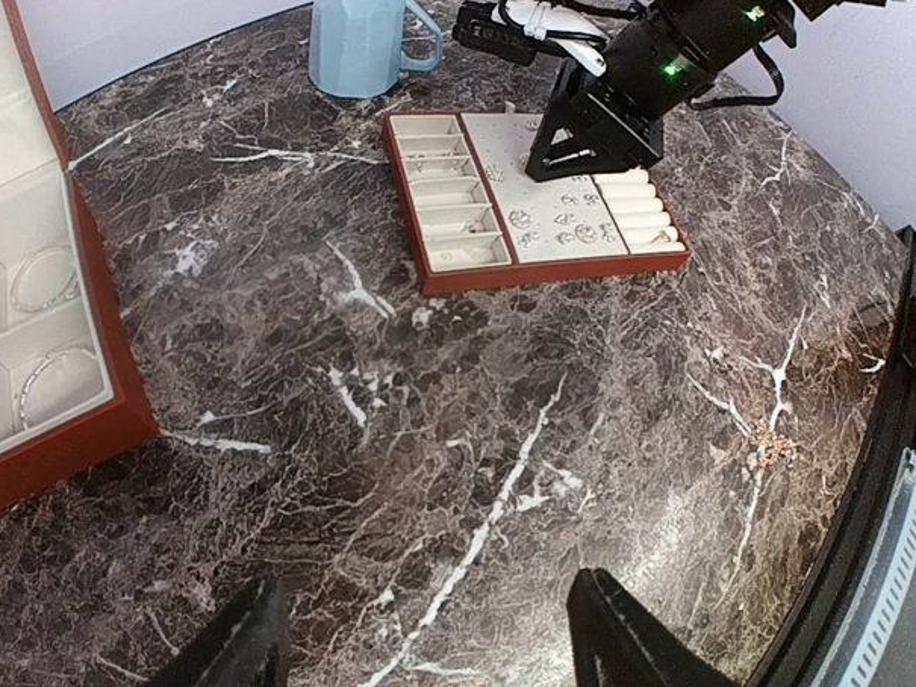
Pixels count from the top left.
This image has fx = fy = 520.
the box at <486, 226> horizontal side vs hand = Right.
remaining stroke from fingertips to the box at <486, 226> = 28 cm.
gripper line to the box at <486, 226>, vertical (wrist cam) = Up 1 cm.
